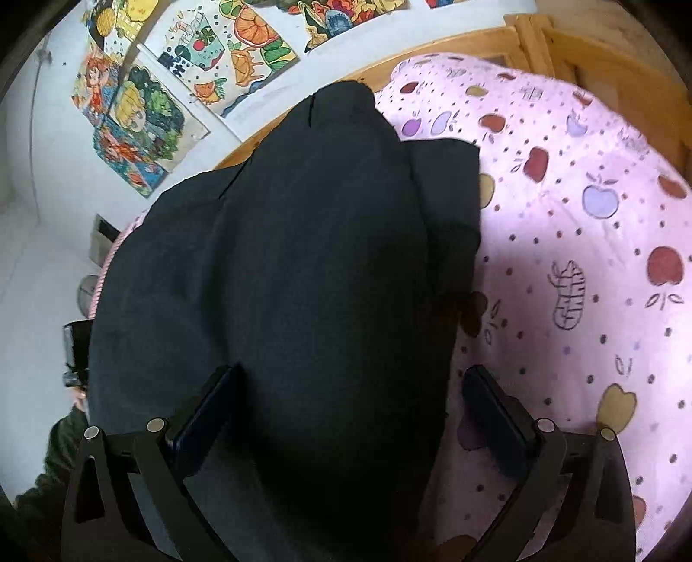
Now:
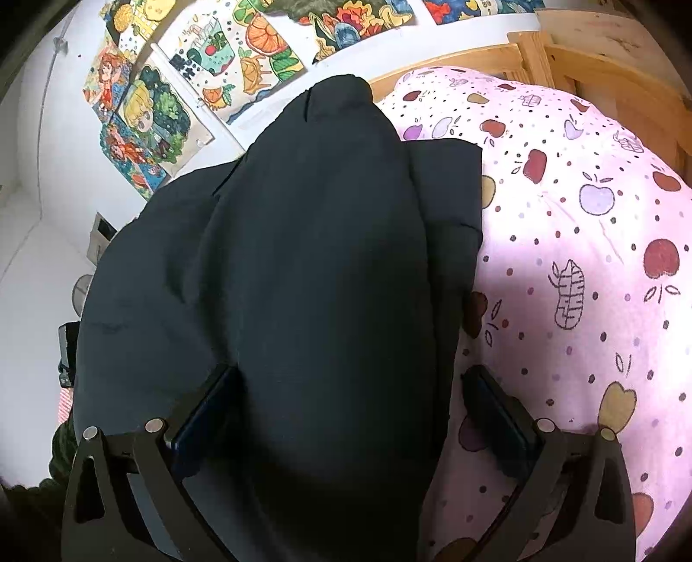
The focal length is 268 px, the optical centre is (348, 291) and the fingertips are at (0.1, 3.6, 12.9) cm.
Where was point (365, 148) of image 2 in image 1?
[367, 152]
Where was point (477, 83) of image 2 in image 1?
[475, 73]
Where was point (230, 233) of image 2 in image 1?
[236, 236]
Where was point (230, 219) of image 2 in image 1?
[236, 222]
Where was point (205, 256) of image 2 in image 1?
[211, 259]
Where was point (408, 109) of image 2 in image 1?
[405, 102]
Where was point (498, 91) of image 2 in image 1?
[497, 81]
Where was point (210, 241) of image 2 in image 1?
[216, 244]
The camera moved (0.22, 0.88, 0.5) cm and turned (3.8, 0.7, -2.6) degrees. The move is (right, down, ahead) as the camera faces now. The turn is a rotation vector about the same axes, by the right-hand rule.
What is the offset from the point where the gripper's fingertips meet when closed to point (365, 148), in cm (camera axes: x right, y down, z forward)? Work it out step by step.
Same point in image 1: (367, 152)
Lens distortion: large, but it mostly cancels out here
Without the rotation = (367, 152) rotated by (-3.8, -0.7, 2.6) degrees = (369, 175)
Disparity in y = 175 − 148 = 27 px
Pixels from centre = 175 − 291 = -116 px
Depth = (focal length × move down − pixels from centre × move ahead) / disparity = (268 × 0.88 − (-116) × 0.5) / 27 = (235.84 − (-58)) / 27 = 293.84 / 27 = 10.9 cm
Right of the camera ≈ 0.8 cm
Down from the camera ≈ -6.5 cm
Offset = (right, down, depth) − fingertips = (0.8, -6.5, 10.9) − (0.1, 3.6, 12.9) = (0.7, -10.1, -2.0) cm
If I closed now, would that point be between the fingertips? no
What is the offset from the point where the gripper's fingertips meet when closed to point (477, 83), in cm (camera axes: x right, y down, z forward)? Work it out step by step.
Same point in image 1: (475, 73)
Lens distortion: large, but it mostly cancels out here
Without the rotation = (475, 73) rotated by (-3.8, -0.7, 2.6) degrees = (474, 108)
Disparity in y = 108 − 83 = 25 px
Pixels from centre = 108 − 291 = -183 px
Depth = (focal length × move down − pixels from centre × move ahead) / disparity = (268 × 0.88 − (-183) × 0.5) / 25 = (235.84 − (-91.5)) / 25 = 327.34 / 25 = 13.1 cm
Right of the camera ≈ 9.3 cm
Down from the camera ≈ -15.0 cm
Offset = (right, down, depth) − fingertips = (9.3, -15.0, 13.1) − (0.1, 3.6, 12.9) = (9.2, -18.6, 0.2) cm
If I closed now, would that point be between the fingertips? no
